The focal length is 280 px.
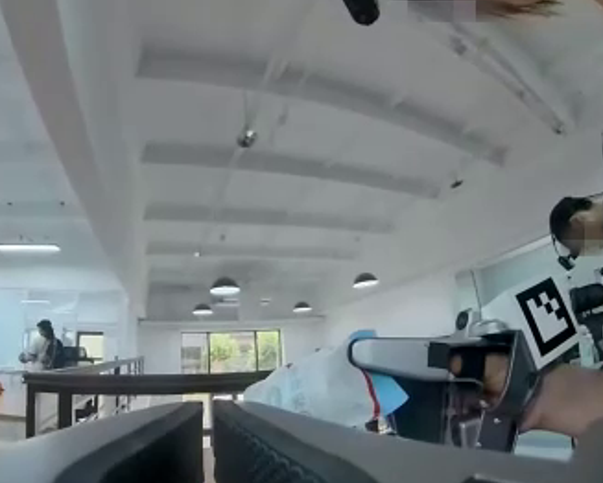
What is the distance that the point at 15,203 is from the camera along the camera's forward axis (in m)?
3.232

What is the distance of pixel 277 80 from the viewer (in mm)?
2744

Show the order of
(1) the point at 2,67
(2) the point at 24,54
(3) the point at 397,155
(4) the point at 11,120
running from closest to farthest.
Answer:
(2) the point at 24,54 → (1) the point at 2,67 → (4) the point at 11,120 → (3) the point at 397,155

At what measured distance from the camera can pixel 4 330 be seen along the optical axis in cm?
299.2

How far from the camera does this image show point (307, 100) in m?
2.881

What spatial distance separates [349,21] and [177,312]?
634.1 centimetres

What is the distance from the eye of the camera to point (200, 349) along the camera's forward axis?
593.4 centimetres

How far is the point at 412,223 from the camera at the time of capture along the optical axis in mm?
6567

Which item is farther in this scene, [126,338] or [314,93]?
[126,338]

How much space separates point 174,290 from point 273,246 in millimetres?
2708

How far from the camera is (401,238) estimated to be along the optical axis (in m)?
6.786

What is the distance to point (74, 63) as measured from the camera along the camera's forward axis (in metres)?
0.771

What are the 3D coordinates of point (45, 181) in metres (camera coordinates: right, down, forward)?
(-3.833, -1.038, 3.063)

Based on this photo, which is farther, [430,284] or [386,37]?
[430,284]

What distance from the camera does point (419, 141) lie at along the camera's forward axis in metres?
4.280

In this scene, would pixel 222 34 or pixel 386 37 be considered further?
pixel 386 37

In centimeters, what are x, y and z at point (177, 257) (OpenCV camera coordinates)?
(-276.1, 34.3, 585.4)

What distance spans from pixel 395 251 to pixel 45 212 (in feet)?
24.354

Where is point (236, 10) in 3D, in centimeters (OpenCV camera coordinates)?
(-40.4, -196.0, 196.3)

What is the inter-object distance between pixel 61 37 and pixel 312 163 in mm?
3991

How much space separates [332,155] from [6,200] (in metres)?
5.645

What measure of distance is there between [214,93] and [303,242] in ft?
14.414

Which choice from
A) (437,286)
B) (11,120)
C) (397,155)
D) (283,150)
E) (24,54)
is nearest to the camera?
(24,54)
